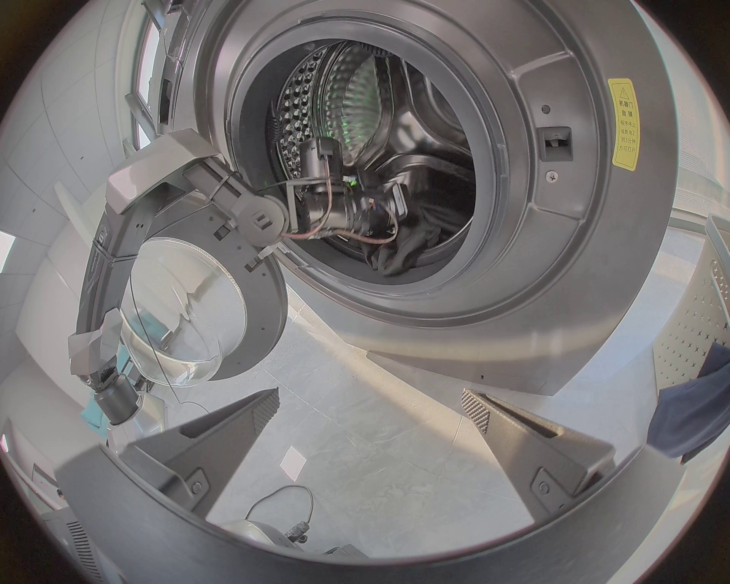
[request] Tell me how much more distant point (x=462, y=272) is than point (x=521, y=143).
[reply] 101 mm
[request] Depth to point (x=254, y=385), please.
[reply] 732 mm
[request] what is distance between point (x=521, y=143) and point (x=462, y=272)
[reply] 122 mm
[request] Who's closer to the camera, point (x=429, y=297) or point (x=421, y=454)?
[reply] Point (x=429, y=297)
[request] How far does the camera sit from point (x=380, y=151)?
[reply] 385 mm
[request] What's the range from the camera to point (x=438, y=256)?
[reply] 249 mm
